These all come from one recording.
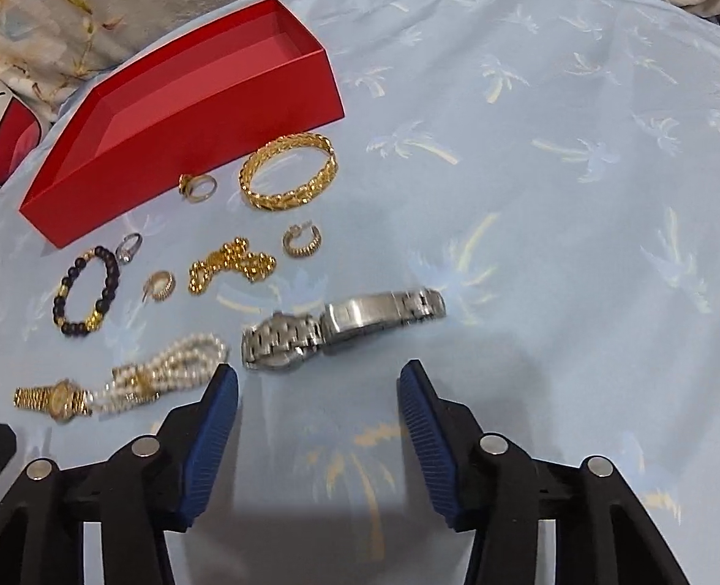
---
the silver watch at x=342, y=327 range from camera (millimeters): 130
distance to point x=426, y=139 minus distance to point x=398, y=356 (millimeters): 64
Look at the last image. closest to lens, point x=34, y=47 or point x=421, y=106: point x=421, y=106
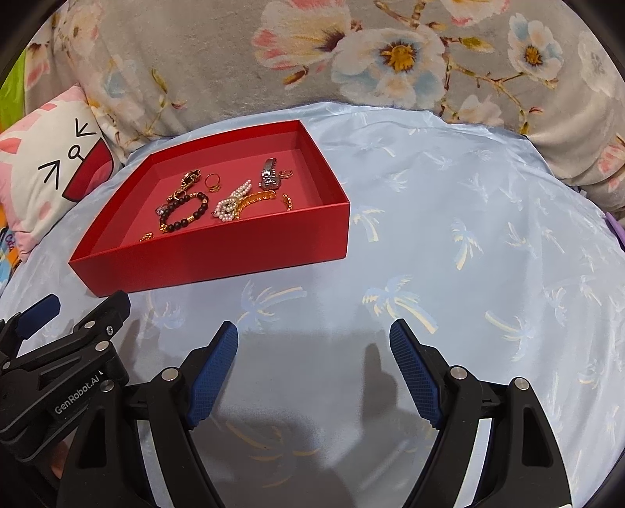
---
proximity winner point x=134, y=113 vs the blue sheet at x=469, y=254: blue sheet at x=469, y=254
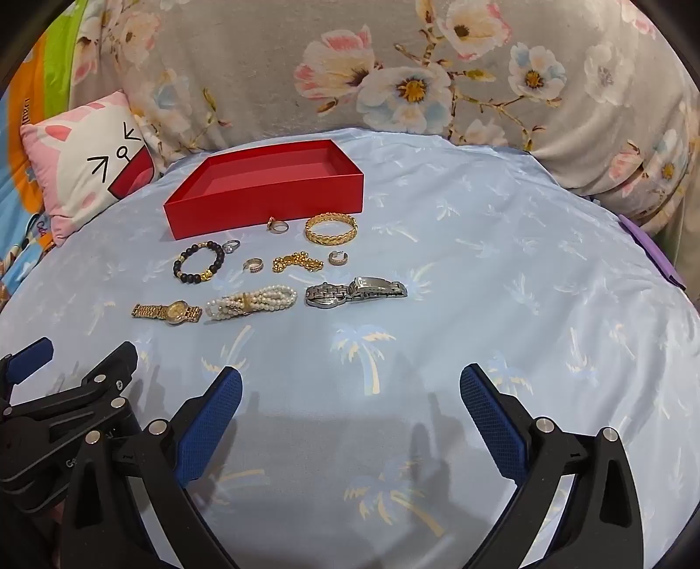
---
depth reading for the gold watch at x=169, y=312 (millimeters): 183
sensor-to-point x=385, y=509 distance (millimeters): 98
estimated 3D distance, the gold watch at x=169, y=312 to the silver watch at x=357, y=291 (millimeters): 154
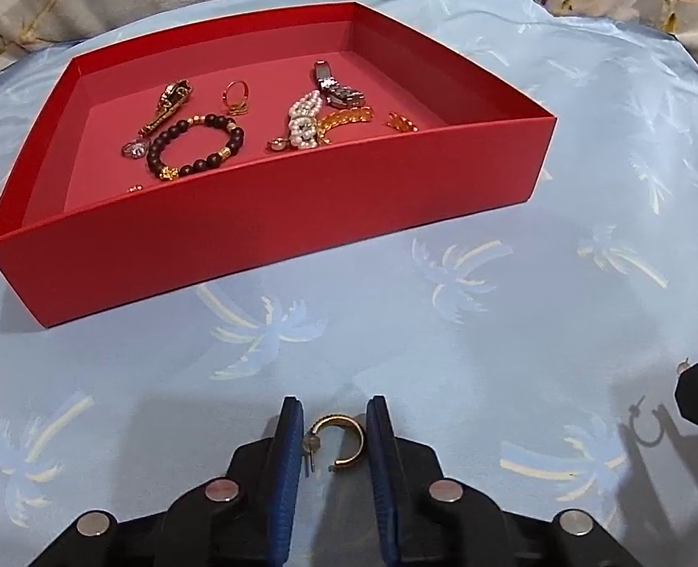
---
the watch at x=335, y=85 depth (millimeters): 276
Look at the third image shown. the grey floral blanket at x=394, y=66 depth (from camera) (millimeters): 424
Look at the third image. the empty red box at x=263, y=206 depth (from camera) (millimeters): 284
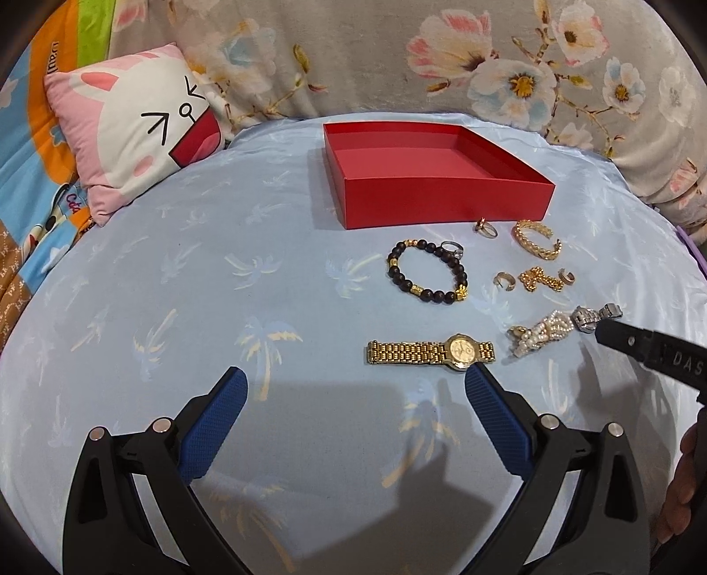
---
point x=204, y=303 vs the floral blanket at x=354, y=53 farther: floral blanket at x=354, y=53
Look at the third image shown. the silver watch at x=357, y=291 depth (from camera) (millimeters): 199
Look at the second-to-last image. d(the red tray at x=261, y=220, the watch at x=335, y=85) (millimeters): 170
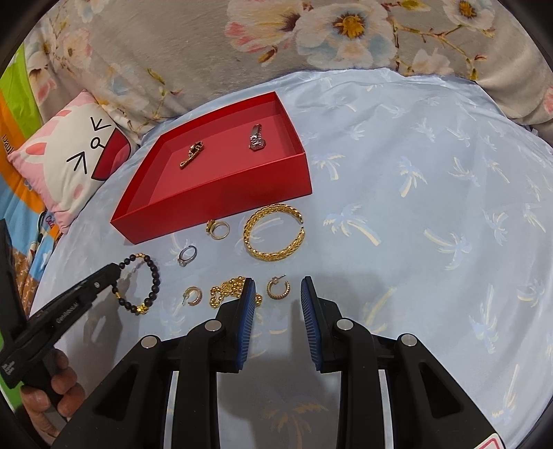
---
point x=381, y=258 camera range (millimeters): 155
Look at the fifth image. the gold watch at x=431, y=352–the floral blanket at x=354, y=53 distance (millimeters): 564
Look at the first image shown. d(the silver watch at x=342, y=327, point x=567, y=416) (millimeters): 84
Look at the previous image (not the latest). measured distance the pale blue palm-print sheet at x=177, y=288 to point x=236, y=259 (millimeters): 56
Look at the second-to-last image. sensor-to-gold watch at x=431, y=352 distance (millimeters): 144
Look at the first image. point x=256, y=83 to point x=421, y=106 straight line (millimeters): 101
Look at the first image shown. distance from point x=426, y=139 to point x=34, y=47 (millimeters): 681
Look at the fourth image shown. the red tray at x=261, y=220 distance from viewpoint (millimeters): 153
